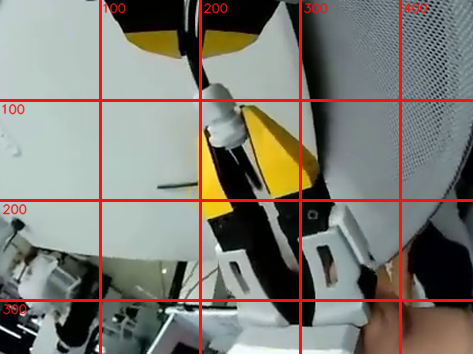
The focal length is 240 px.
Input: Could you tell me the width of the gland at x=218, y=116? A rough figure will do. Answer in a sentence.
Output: I'd say 2 cm.
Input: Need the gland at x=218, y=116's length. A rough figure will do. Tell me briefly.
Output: About 3 cm.
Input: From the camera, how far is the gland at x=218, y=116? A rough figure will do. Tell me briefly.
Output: 11 cm or so.
